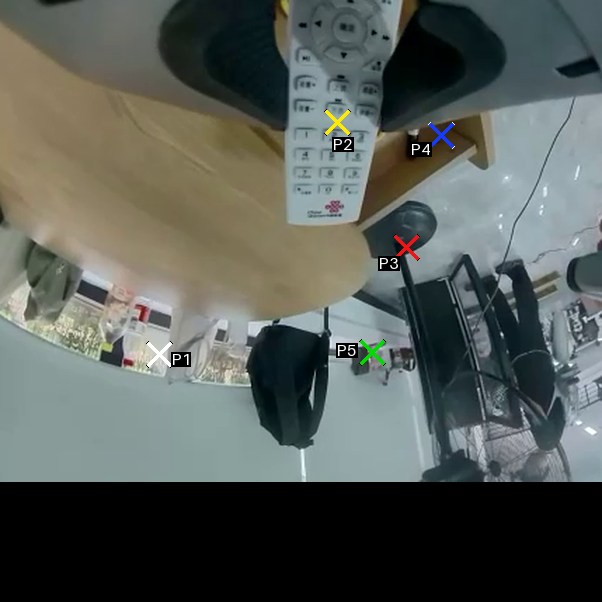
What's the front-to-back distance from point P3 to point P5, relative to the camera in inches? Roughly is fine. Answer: 19
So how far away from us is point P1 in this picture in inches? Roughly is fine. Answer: 30
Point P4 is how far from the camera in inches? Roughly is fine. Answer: 10
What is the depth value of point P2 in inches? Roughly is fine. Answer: 4
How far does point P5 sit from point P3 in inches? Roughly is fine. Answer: 38
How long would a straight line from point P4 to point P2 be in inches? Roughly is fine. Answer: 11
